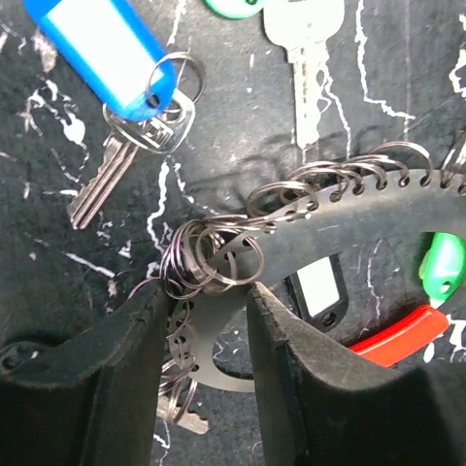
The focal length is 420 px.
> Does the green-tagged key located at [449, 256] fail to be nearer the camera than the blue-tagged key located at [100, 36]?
yes
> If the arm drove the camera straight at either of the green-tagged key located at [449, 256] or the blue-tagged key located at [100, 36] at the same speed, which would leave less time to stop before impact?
the blue-tagged key
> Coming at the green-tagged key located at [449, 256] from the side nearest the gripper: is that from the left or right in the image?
left
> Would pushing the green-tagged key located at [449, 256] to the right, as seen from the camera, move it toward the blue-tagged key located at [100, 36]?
no
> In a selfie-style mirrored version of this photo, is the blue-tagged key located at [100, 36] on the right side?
yes
